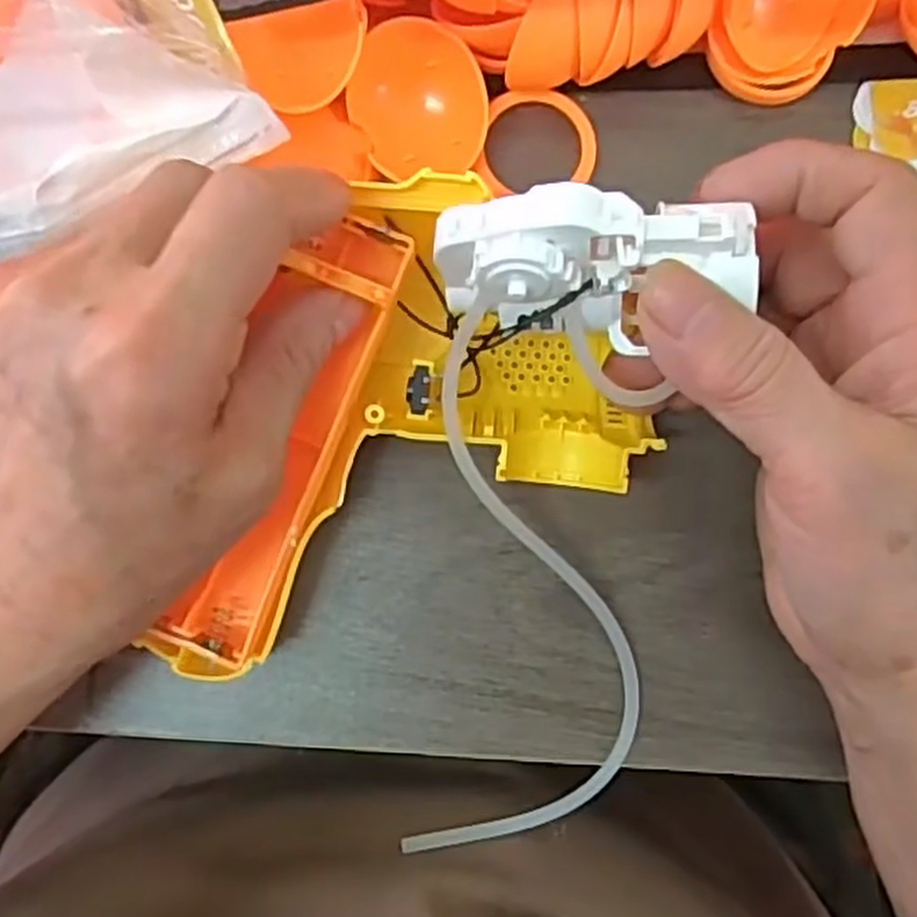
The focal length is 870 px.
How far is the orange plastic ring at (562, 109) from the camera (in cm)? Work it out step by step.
Edge pixels: (474, 165), (596, 164)
True span ≈ 3.4 cm
Apparent span = √((596 − 474)² + (165 − 164)²) = 122 px
Distance from the camera = focal length × true span ÷ apparent span = 870 × 3.4 ÷ 122 = 24.2 cm
